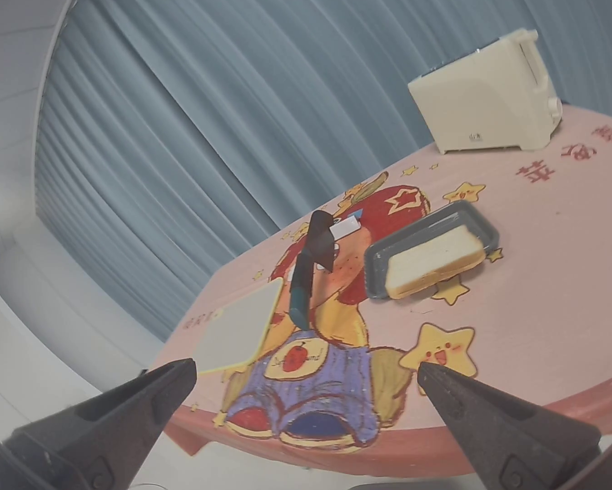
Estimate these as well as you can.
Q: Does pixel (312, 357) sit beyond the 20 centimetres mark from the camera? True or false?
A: True.
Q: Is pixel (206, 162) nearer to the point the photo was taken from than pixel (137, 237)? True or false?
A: True.
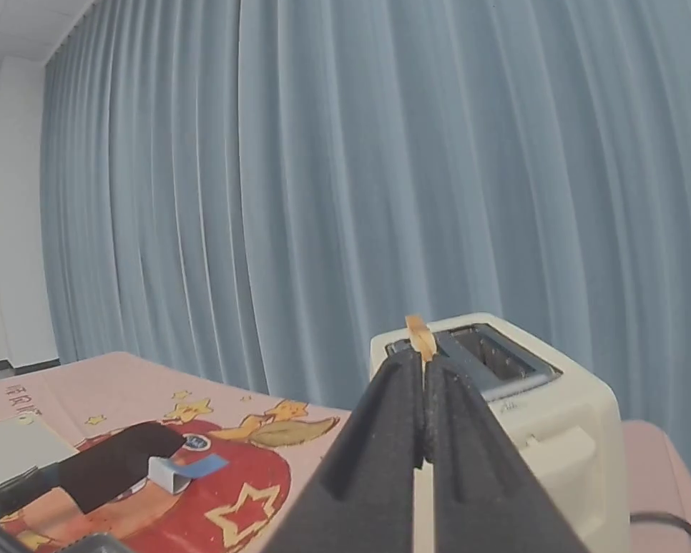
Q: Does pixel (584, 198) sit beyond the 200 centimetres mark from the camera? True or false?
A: False.
